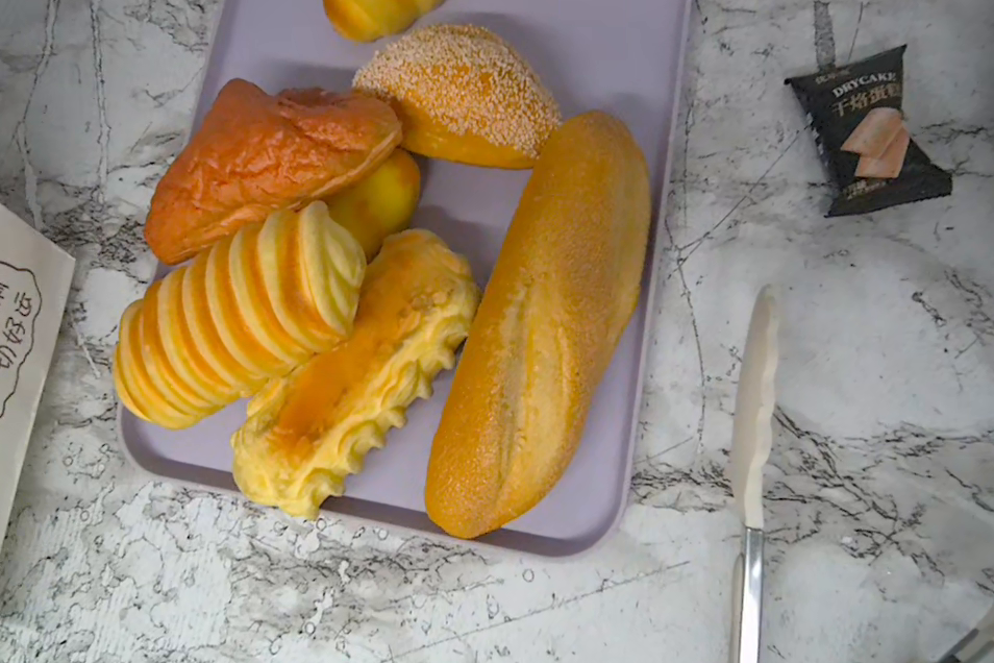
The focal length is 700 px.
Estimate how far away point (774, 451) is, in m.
0.331
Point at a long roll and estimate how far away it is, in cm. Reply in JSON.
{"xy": [542, 324], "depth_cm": 30.4}
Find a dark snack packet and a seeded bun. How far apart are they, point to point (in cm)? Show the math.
Dark snack packet: at (865, 128), depth ≈ 32.9 cm
Seeded bun: at (462, 90), depth ≈ 33.4 cm
Gap across the image ≈ 19.1 cm
Depth gap = 33.4 − 32.9 = 0.5 cm
Distance = √(gap across the image² + depth gap²) = √(19.1² + 0.5²) = 19.1 cm
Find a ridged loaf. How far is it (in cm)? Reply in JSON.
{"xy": [238, 314], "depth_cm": 30.4}
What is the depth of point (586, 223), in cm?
30.7
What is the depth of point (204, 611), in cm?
36.0
